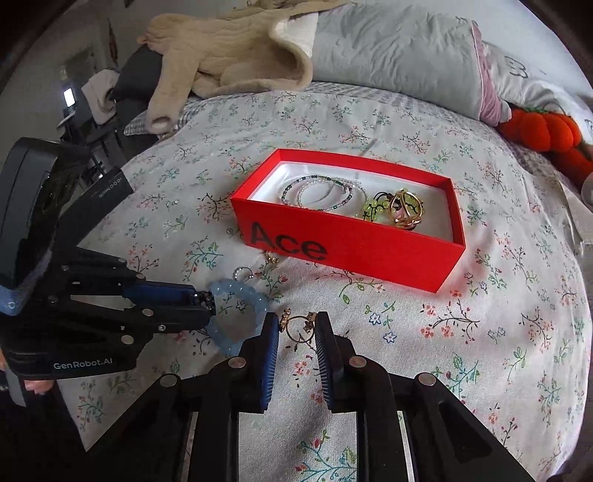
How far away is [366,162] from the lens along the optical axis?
0.639 feet

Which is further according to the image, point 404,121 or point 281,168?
point 404,121

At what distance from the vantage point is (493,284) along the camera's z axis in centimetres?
15.5

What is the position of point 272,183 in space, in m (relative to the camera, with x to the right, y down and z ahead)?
(-0.024, -0.075, 0.209)

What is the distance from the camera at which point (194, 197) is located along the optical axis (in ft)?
0.860

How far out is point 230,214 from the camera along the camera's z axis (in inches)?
9.68

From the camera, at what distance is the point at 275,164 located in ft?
0.721

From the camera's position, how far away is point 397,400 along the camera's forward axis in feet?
0.208

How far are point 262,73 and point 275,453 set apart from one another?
921 mm

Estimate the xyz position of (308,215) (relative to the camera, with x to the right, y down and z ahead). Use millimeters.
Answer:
(7, -31, 155)

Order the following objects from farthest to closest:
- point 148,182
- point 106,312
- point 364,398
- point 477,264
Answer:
point 148,182, point 477,264, point 106,312, point 364,398

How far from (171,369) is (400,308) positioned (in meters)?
0.181

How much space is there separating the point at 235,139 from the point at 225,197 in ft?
0.643

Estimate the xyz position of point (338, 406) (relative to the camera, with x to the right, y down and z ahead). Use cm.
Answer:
(1.4, 4.8, 6.5)

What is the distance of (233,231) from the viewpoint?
23.2cm

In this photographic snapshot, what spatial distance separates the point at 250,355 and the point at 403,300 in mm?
123

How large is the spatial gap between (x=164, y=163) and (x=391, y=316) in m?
0.444

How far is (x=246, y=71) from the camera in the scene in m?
0.616

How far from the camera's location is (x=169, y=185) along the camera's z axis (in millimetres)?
303

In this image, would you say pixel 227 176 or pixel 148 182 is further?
pixel 148 182

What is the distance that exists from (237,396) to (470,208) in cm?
30.3

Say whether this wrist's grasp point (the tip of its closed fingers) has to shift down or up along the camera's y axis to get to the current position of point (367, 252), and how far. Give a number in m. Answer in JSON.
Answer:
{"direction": "up", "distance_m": 0.043}

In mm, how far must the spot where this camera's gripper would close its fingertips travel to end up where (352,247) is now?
69

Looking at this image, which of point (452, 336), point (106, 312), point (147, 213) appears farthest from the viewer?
point (147, 213)

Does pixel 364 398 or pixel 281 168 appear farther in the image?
pixel 281 168

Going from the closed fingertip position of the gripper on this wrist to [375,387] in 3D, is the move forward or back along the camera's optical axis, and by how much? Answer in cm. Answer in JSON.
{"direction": "back", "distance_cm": 6.6}

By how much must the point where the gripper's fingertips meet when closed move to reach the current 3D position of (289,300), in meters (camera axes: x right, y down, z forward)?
(-0.008, -0.007, 0.043)
